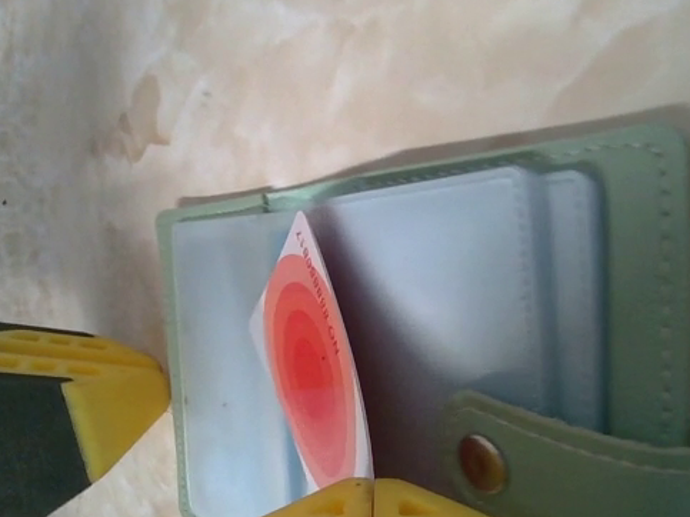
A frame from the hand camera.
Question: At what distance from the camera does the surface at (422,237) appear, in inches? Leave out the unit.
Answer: 4.1

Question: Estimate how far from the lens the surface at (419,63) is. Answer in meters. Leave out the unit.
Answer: 0.110

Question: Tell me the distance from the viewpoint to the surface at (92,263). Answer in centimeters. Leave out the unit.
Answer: 26.8

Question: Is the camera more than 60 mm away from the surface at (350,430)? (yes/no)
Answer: yes

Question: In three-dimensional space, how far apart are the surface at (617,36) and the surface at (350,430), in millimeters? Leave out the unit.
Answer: 81

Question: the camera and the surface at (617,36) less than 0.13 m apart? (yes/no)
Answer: yes

